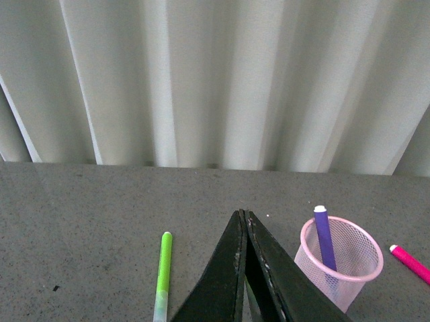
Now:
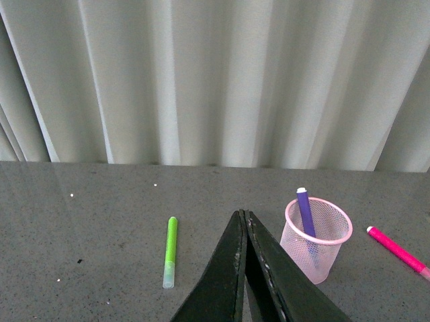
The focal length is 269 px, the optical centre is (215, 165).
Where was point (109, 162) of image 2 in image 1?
[98, 162]
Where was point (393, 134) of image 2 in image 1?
[416, 135]
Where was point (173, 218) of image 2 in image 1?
[167, 233]
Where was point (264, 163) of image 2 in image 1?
[270, 164]
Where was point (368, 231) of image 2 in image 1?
[391, 251]
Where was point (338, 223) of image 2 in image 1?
[363, 250]
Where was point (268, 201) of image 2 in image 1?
[276, 212]
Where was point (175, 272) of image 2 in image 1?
[168, 304]
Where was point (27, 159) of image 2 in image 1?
[5, 159]
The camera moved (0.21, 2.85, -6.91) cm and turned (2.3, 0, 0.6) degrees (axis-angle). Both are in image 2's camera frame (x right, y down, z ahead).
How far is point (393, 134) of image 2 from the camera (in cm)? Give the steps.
Same point in image 1: (416, 135)
Lens distortion: small
Without the rotation = (416, 135) rotated by (-2.3, 0, -0.6) degrees = (415, 144)
Parallax in x = 415 − 393 = 22 px
Pixels from centre = 415 − 215 = 200 px
Depth = (focal length × move right − pixels from centre × move ahead) / parallax = (269 × 0.21 − 200 × (-6.91)) / 22 = (56.49 − (-1382)) / 22 = 1438.49 / 22 = 65.4 cm
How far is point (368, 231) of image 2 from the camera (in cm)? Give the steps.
Same point in image 1: (391, 251)
Lens distortion: small
Without the rotation = (391, 251) rotated by (-2.3, 0, -0.6) degrees = (394, 261)
Parallax in y = 261 − 231 = 30 px
Pixels from centre = 261 − 165 = 96 px
Depth = (focal length × move down − pixels from centre × move ahead) / parallax = (269 × 2.85 − 96 × (-6.91)) / 30 = (766.65 − (-663.36)) / 30 = 1430.01 / 30 = 47.7 cm
